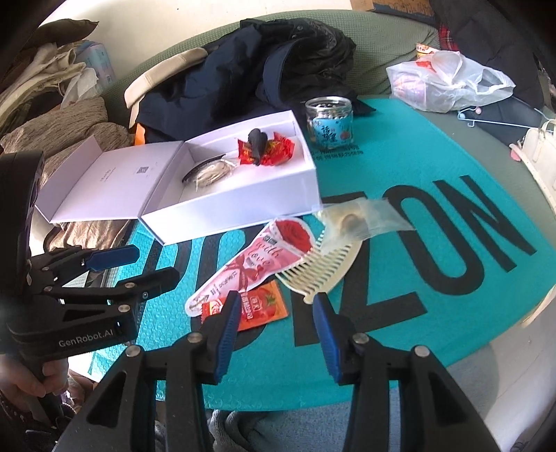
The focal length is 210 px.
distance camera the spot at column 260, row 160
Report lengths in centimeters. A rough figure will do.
Around 28 centimeters.
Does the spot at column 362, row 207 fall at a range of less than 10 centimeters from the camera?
No.
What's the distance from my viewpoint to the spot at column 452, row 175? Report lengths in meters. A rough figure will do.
Around 0.24 meters.
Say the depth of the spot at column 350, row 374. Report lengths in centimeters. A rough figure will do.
Around 6 centimeters.
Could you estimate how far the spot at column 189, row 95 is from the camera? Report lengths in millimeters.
Around 321 millimeters.
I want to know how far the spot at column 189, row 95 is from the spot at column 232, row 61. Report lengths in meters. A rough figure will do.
Around 0.11 meters.
